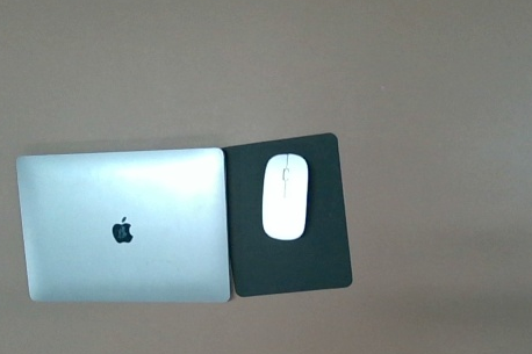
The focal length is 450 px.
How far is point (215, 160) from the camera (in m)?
0.601
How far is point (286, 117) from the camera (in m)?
0.598
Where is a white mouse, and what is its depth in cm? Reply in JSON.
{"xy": [285, 174], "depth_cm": 59.0}
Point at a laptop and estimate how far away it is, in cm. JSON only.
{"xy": [126, 226], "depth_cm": 62.6}
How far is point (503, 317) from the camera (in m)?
0.601
